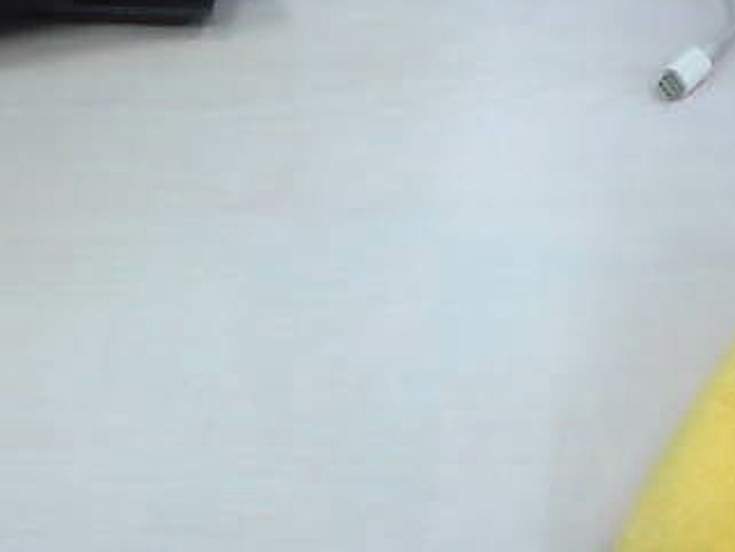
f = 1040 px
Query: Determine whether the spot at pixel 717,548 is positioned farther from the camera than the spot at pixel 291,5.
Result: Nope
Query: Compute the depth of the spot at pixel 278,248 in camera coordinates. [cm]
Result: 31.2
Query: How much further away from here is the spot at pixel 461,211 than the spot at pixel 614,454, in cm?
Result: 6.5
